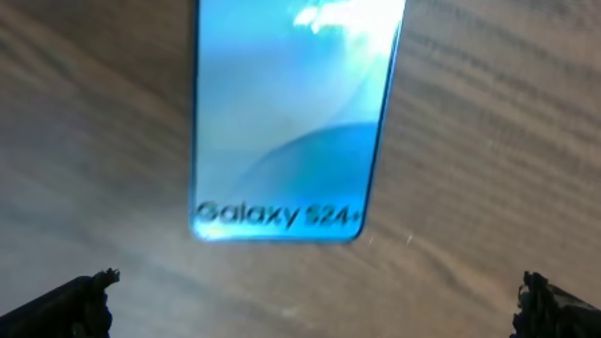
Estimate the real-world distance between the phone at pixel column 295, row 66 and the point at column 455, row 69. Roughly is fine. 7 cm
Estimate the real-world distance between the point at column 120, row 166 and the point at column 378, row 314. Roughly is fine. 15 cm
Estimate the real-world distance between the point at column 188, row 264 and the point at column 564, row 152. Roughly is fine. 18 cm
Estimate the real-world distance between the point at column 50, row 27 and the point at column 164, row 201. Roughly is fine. 8 cm
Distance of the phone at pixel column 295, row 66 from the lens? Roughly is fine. 16 cm
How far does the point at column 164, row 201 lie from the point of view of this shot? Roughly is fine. 19 cm
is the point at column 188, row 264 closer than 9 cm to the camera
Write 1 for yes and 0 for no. 0
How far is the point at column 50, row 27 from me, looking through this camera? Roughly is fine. 15 cm
